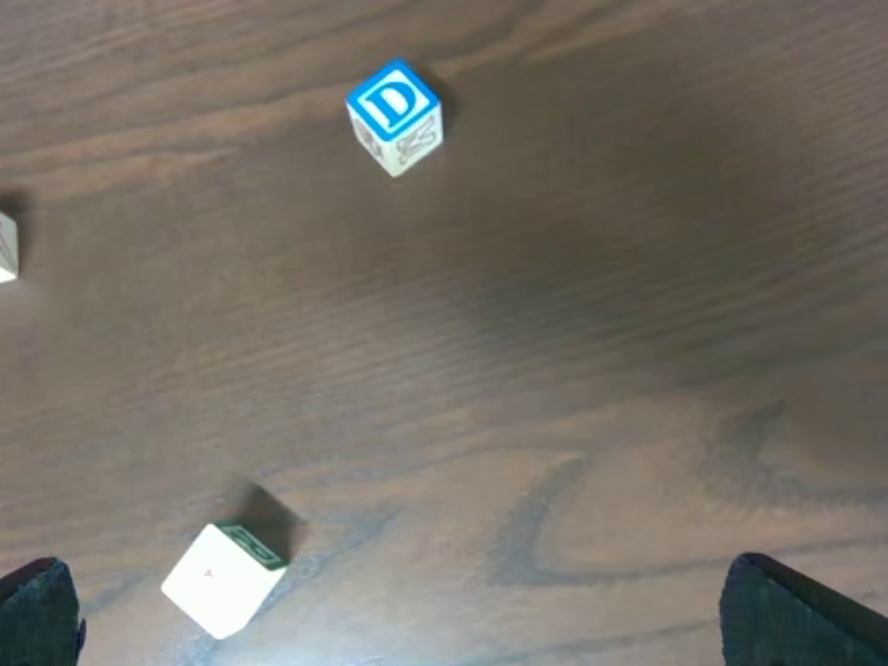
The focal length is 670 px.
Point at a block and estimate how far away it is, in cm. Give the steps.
Position in the image: (392, 103)
Edge pixels: (369, 80), (425, 154)
Size in the image = √((425 - 369)² + (154 - 80)²) = 93 px
True size ≈ 3.9 cm
Distance = focal length · true size / size in the image = 670 · 3.9 / 93 = 28.1 cm
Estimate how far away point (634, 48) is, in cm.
30.1
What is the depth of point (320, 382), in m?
0.29
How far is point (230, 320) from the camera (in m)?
0.30
